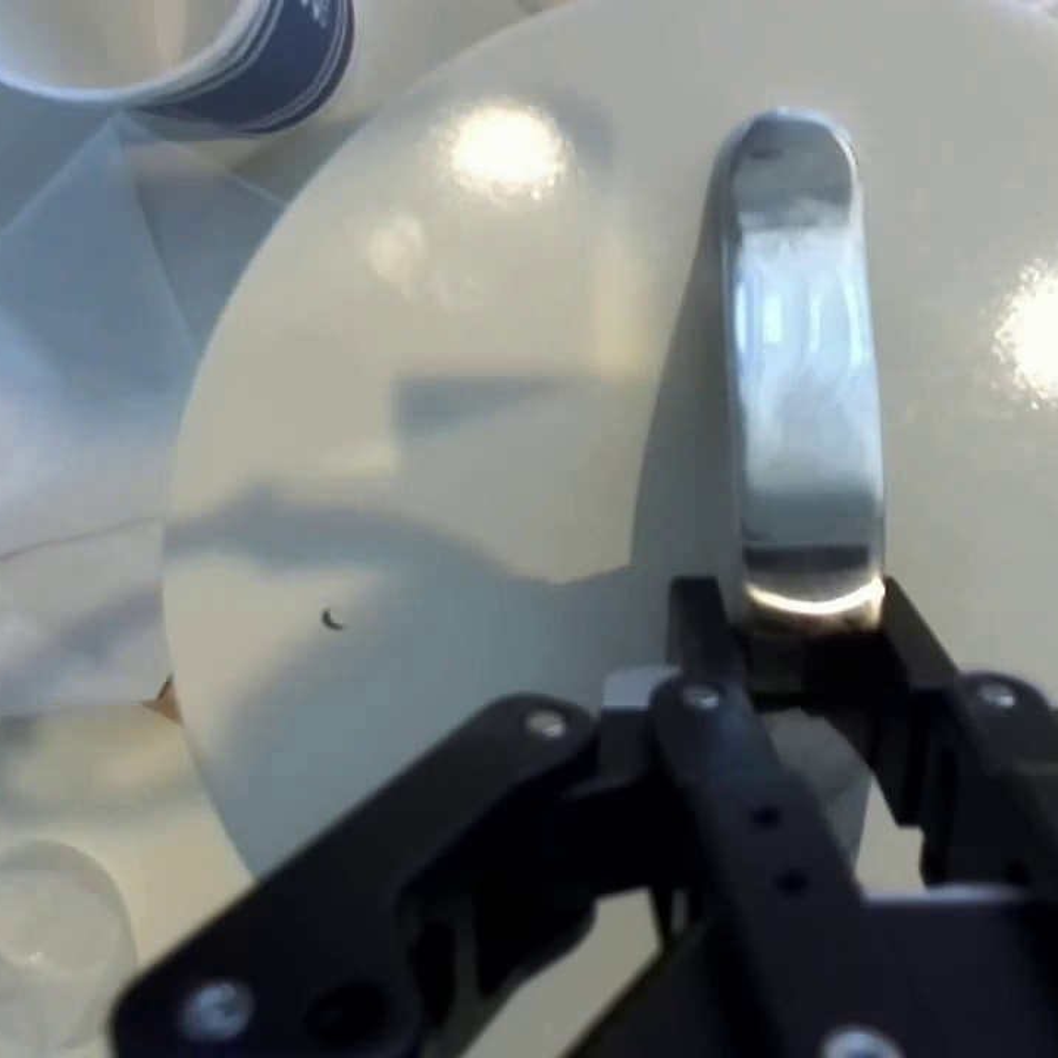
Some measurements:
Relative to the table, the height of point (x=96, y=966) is zero centimetres.
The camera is thirty-three centimetres above the table.
